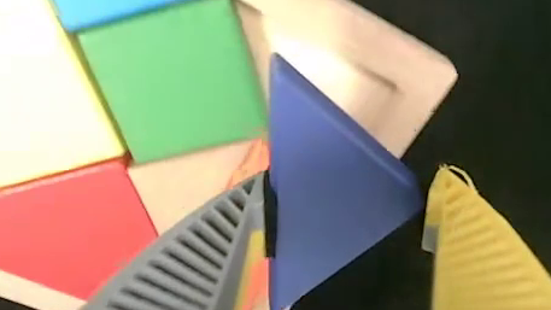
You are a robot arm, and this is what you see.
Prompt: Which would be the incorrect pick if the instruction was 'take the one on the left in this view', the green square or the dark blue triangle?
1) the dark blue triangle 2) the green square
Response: 1

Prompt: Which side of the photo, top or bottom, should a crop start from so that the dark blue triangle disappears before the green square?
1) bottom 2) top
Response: 1

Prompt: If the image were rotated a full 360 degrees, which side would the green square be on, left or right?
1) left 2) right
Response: 1

